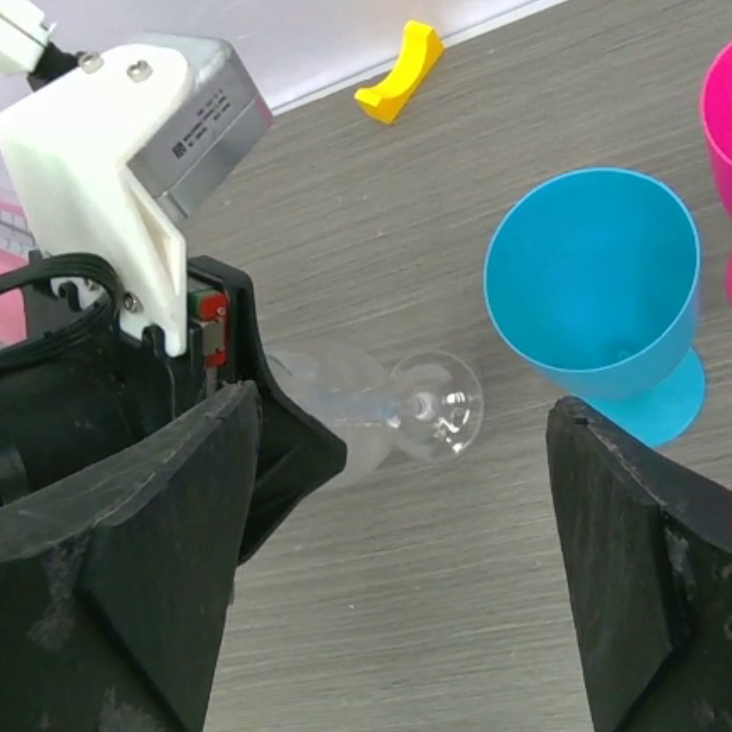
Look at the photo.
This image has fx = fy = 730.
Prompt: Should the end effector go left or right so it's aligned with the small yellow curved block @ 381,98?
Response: I'm going with left.

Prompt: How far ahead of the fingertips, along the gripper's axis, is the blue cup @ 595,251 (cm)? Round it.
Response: Looks like 16 cm.

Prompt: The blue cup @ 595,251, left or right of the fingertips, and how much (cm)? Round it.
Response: Around 9 cm right.

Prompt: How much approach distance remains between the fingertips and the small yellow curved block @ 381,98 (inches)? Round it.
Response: Roughly 16 in ahead of the tips.

